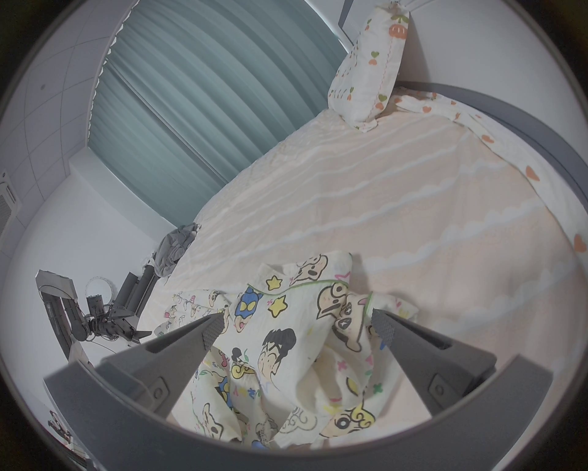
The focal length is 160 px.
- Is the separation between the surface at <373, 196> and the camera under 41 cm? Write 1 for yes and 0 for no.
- 1
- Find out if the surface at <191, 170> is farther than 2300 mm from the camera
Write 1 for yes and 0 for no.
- 0
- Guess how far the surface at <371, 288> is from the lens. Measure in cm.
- Roughly 13.7 cm.
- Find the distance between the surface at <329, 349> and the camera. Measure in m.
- Roughly 0.096 m.
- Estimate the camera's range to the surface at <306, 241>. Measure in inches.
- Roughly 9.3 in.
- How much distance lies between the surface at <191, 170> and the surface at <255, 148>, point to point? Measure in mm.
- Roughly 855 mm.
